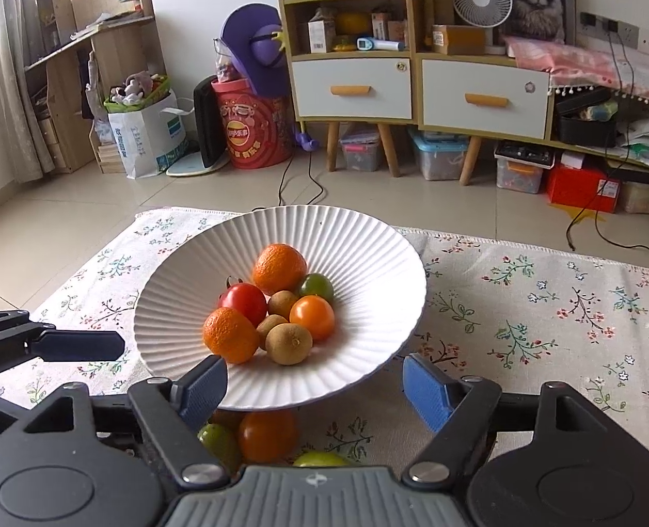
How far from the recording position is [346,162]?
1.217 m

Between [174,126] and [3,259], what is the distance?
0.893m

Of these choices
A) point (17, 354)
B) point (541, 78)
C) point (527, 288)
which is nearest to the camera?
point (17, 354)

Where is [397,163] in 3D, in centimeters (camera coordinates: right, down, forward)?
(22.6, -30.9, 115.3)

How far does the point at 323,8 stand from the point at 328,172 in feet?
1.761

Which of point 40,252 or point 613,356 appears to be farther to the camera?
point 40,252

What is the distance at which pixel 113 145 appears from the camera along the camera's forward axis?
148.2 centimetres

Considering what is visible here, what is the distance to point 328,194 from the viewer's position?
1122 millimetres

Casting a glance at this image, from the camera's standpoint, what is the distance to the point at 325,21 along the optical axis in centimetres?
94.4

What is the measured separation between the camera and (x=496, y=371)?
0.745 feet

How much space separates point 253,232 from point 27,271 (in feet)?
3.855

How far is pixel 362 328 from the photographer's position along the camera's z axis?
241 mm

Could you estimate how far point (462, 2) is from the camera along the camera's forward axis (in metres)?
0.845

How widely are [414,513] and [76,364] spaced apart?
31.3 cm

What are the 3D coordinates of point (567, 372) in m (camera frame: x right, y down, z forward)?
(0.165, 0.073, 0.215)

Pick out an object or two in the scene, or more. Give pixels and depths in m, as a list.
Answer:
- kiwi [289, 345]: 0.217 m
- floral tablecloth [576, 324]: 0.246 m
- white ribbed plate [369, 251]: 0.294 m
- orange [266, 434]: 0.188 m

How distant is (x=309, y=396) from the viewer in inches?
7.15

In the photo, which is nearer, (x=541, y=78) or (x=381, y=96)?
(x=541, y=78)
